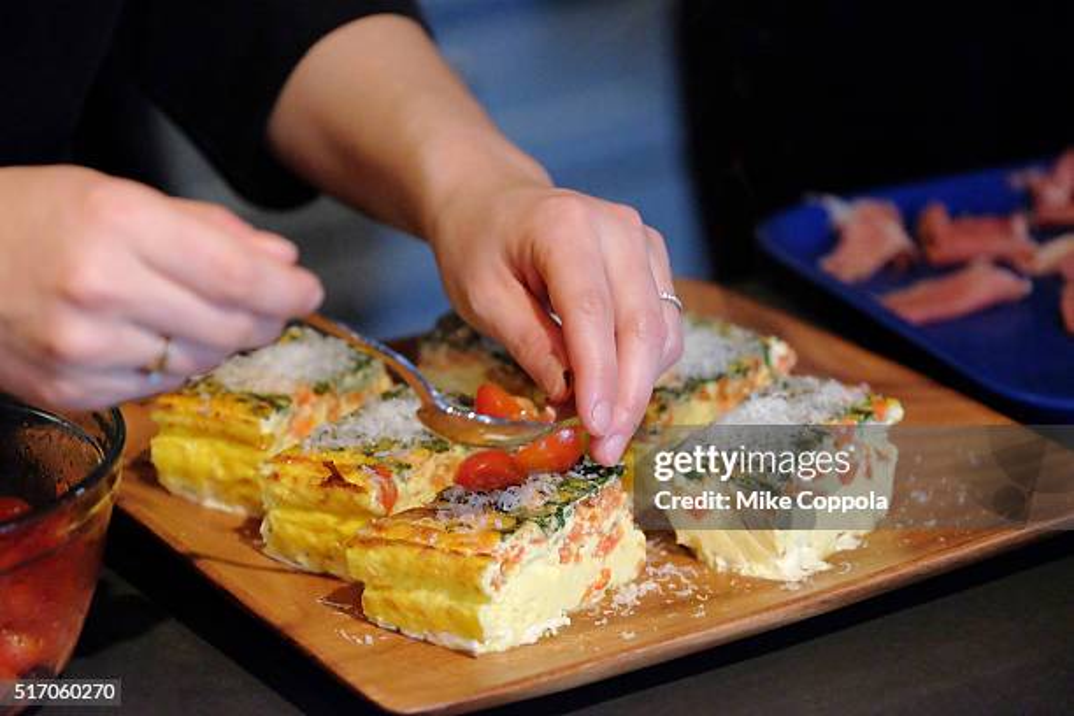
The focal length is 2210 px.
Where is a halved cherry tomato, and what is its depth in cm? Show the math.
Location: (506, 404)
Opposite edges: (474, 395), (550, 416)
Size in the image = √((550 - 474)² + (416 - 395)²) = 79 px
Physical size ≈ 2.9 cm
Depth = focal length × physical size / size in the image = 2210 × 2.9 / 79 = 81.1 cm
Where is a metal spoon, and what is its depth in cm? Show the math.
Location: (436, 400)
Opposite edges: (306, 316), (522, 444)
Size in the image = √((522 - 306)² + (444 - 316)²) = 251 px
Physical size ≈ 9.4 cm
Depth = focal length × physical size / size in the image = 2210 × 9.4 / 251 = 82.8 cm
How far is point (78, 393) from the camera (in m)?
0.667
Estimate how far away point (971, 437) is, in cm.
88.3
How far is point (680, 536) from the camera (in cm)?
81.8
